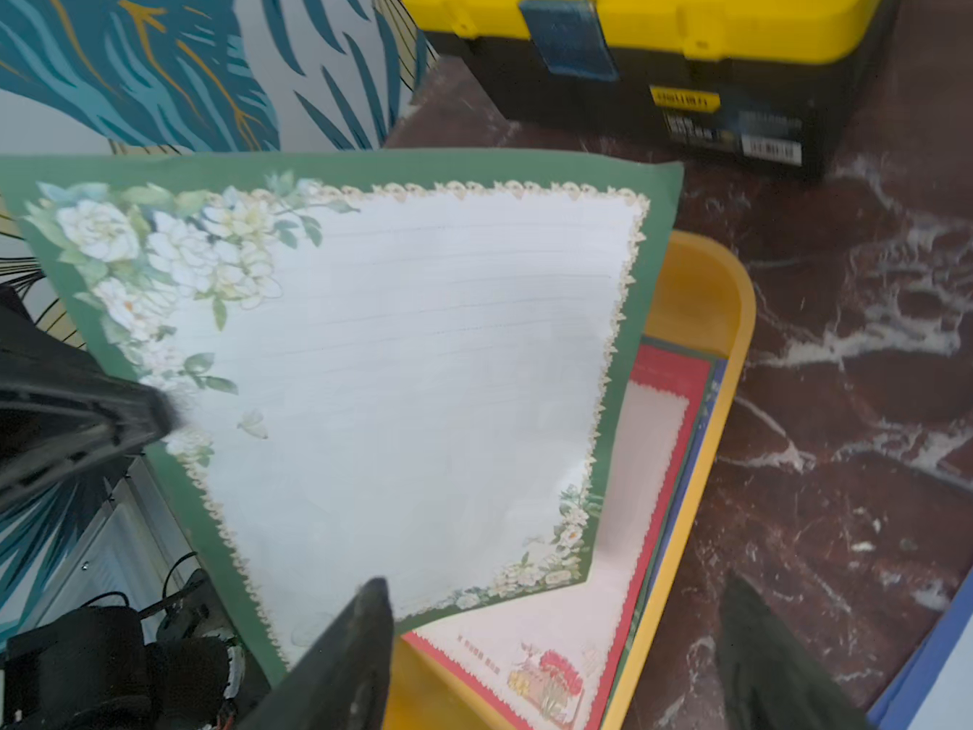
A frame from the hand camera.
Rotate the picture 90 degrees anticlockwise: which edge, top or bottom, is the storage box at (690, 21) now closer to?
Top.

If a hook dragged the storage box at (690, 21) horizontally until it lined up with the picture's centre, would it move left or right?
Left.

